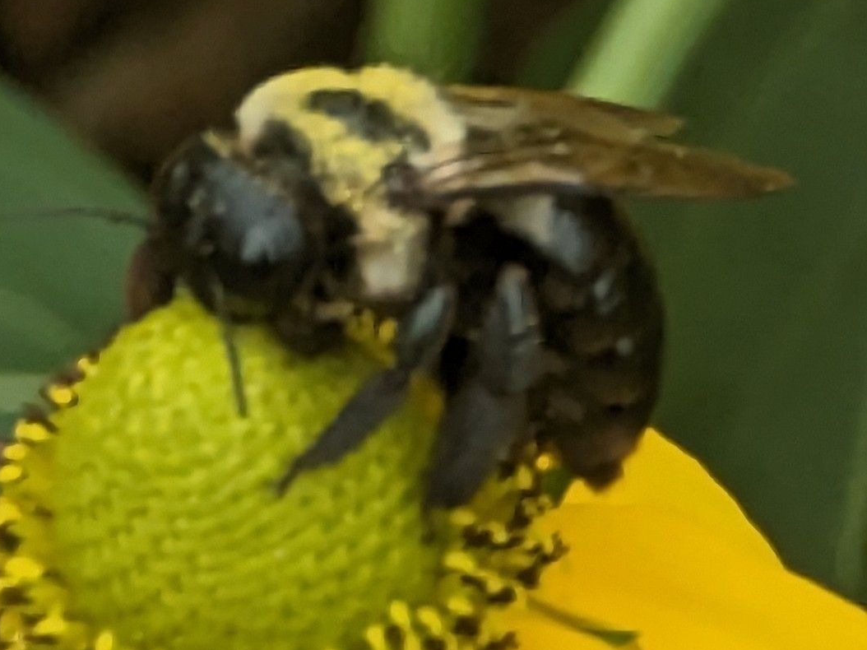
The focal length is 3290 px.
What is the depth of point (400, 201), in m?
0.12
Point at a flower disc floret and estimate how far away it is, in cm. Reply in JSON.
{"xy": [235, 570], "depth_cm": 11.8}
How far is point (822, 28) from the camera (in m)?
0.16
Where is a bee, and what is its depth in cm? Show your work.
Location: (441, 253)
Edge pixels: (155, 188), (663, 312)
Size in the image = √((663 - 155)² + (312 - 188)²) = 523 px
Real size ≈ 1.9 cm
Distance from the camera = focal length · real size / size in the image = 3290 · 1.9 / 523 = 12.0 cm
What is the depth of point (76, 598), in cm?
12.3
